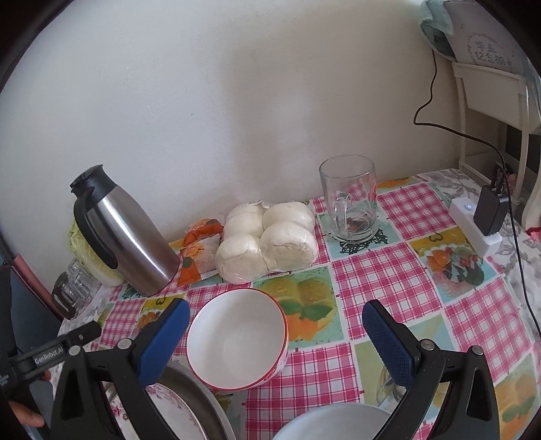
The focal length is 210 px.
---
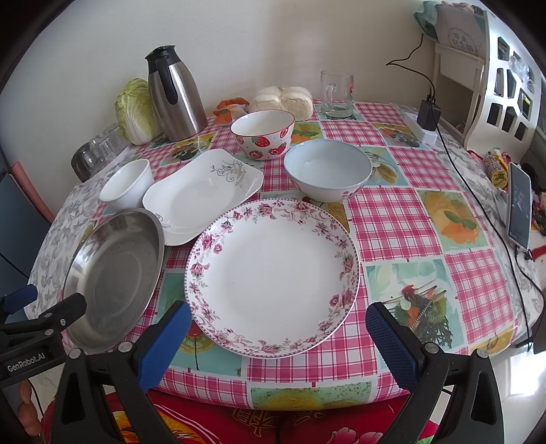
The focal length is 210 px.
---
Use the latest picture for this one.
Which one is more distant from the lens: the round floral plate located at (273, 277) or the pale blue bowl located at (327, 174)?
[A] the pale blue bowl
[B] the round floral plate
[A] the pale blue bowl
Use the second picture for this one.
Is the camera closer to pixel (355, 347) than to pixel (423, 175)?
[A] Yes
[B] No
[A] Yes
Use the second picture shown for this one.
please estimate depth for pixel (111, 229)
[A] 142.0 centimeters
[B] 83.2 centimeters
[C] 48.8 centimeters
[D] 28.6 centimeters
[D] 28.6 centimeters
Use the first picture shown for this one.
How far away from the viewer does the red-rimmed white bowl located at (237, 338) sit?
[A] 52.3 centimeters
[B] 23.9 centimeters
[B] 23.9 centimeters
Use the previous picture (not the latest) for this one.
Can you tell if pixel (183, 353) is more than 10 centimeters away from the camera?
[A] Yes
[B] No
[A] Yes
